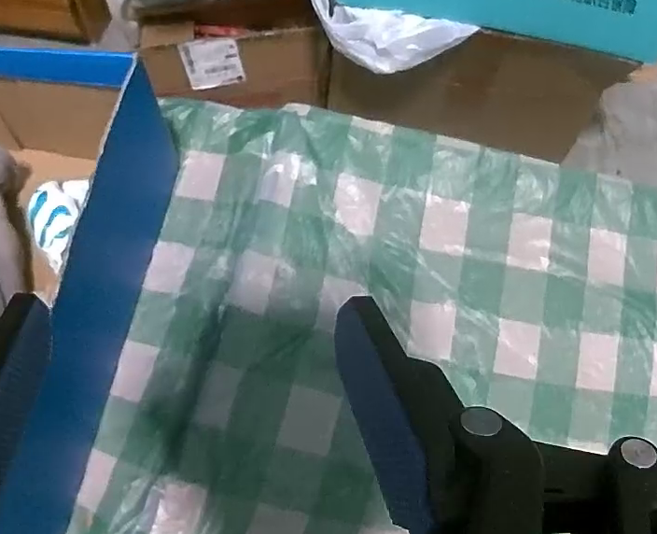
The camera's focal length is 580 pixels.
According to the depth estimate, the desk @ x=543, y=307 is 35.4 centimeters from the camera.
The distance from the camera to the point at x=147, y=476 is 28.7 centimeters.
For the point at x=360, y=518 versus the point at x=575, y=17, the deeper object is the point at x=575, y=17.
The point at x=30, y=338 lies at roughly 10.0 centimeters from the camera.
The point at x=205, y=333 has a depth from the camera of 31.8 centimeters.
